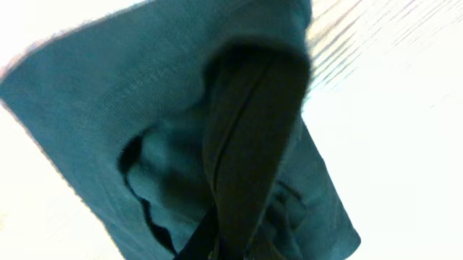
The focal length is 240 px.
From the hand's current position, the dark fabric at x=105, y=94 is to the left.
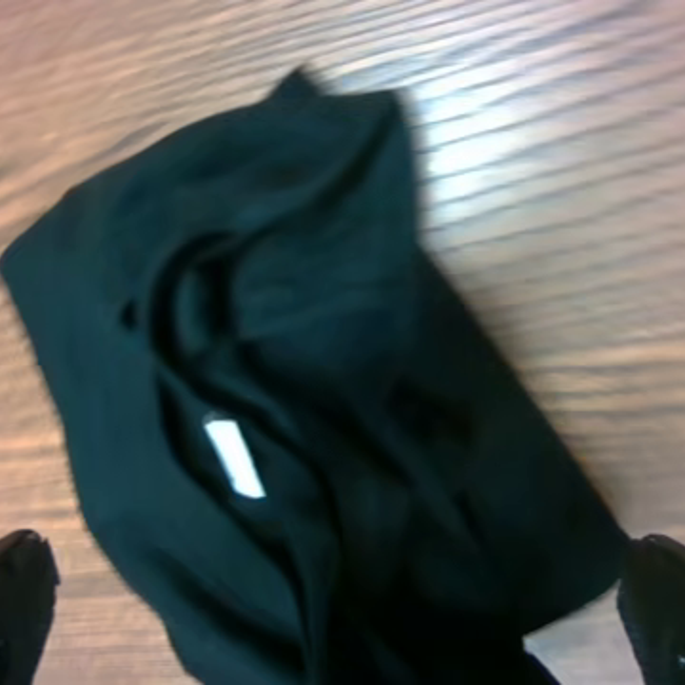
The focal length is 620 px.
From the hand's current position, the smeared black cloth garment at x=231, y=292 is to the left.
